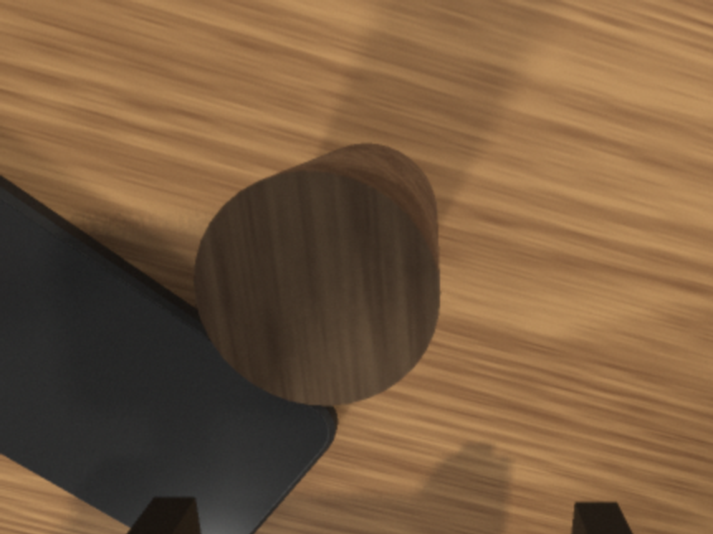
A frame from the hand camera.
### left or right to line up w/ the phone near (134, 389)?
Left.

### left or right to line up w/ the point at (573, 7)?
Right.

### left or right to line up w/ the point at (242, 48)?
Left.

